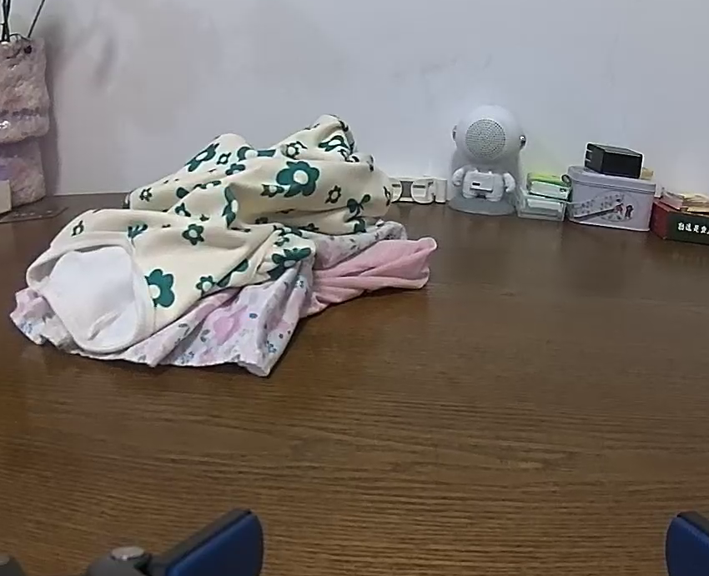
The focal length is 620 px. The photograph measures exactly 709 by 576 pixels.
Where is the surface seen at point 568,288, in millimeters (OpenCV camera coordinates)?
(174, -2, 495)

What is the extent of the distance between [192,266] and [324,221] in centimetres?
10.9

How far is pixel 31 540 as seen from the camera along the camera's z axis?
0.217 meters

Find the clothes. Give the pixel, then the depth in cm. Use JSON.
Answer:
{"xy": [226, 252], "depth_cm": 38.9}

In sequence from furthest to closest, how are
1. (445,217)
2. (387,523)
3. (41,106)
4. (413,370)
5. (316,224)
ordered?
(41,106)
(445,217)
(316,224)
(413,370)
(387,523)

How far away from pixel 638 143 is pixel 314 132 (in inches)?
18.72

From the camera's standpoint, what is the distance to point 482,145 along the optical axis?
0.714 m

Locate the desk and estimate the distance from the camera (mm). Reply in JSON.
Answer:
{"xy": [510, 418], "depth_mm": 303}

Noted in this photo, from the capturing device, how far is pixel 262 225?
413 mm

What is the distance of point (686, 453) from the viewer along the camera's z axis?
26.9cm

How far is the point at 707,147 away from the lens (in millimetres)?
724

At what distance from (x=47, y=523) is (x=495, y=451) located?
20.4 cm

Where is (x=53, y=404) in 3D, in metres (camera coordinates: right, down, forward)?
(-0.169, 0.058, 0.315)

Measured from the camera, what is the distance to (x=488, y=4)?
72.3 cm

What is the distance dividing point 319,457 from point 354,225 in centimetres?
23.3

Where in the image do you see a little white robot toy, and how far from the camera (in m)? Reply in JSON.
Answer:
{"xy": [489, 168], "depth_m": 0.740}

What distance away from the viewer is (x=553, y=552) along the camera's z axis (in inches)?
8.32

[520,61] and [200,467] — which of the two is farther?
[520,61]

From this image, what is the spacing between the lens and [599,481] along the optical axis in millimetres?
252

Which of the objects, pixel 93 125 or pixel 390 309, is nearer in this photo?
pixel 390 309
